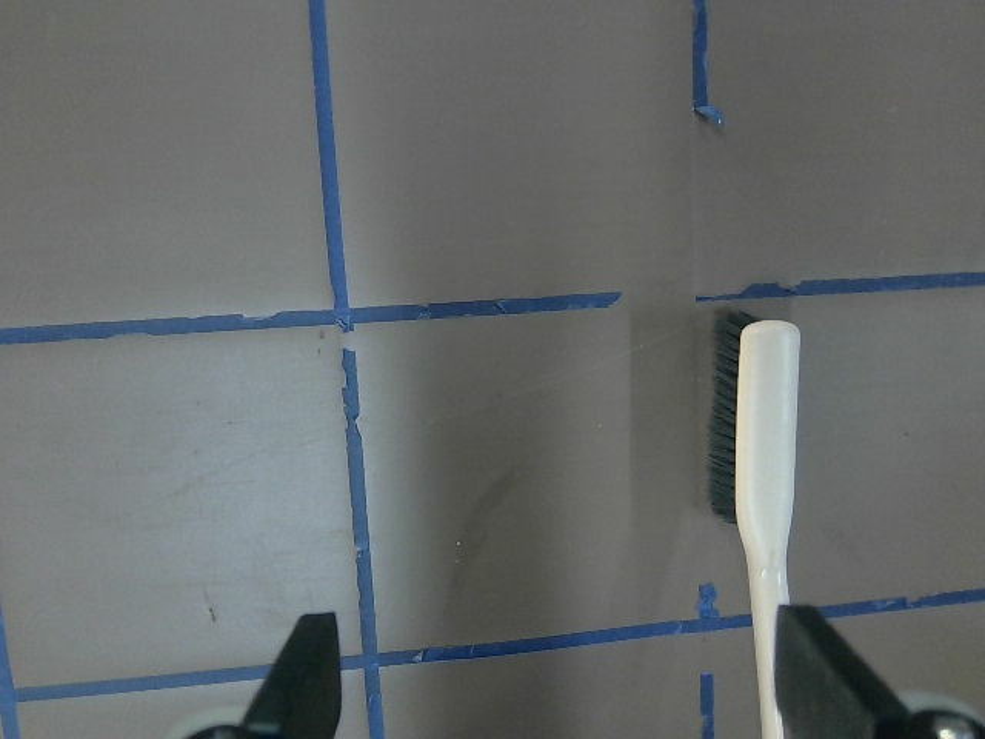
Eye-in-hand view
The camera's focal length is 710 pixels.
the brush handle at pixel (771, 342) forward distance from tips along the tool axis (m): 0.294
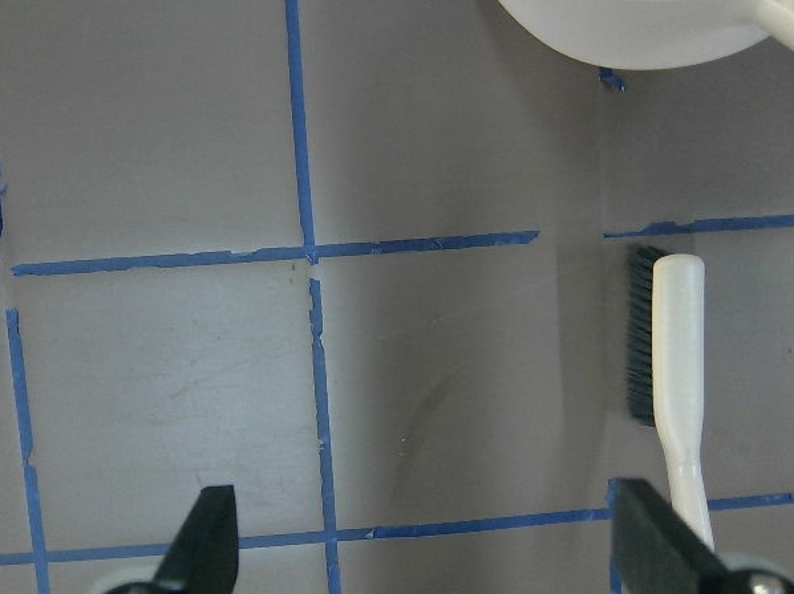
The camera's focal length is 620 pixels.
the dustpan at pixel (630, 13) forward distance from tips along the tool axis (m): 0.206
